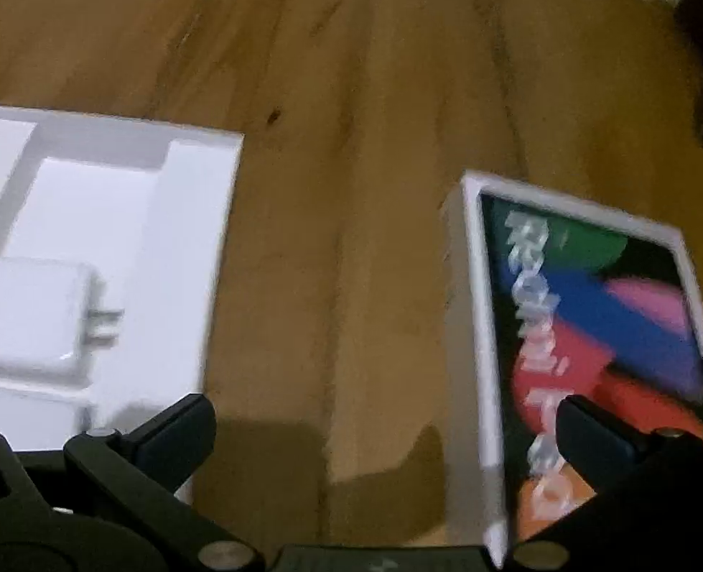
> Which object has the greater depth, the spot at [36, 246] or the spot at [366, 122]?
the spot at [366, 122]
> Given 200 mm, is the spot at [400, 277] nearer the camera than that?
no
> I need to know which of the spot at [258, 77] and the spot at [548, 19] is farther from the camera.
the spot at [548, 19]
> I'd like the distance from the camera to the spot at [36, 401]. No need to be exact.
about 200 mm
